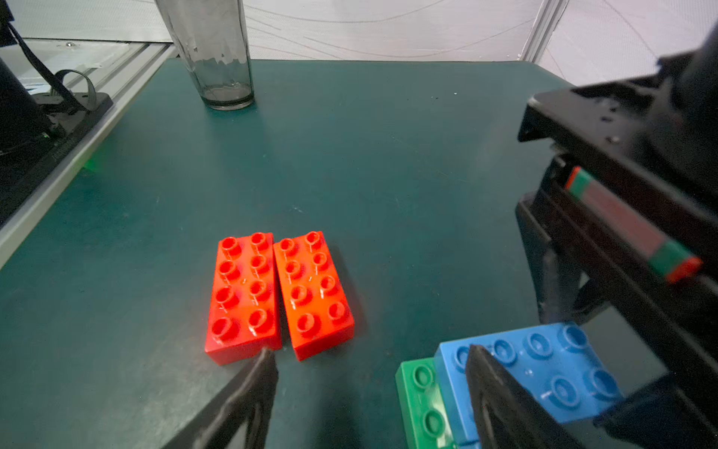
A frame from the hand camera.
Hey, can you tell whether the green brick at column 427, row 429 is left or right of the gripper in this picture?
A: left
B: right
B
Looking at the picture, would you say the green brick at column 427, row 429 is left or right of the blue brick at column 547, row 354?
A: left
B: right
A
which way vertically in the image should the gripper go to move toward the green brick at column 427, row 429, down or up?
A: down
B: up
A
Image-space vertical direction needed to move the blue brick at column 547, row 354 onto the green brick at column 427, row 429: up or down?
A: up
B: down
B
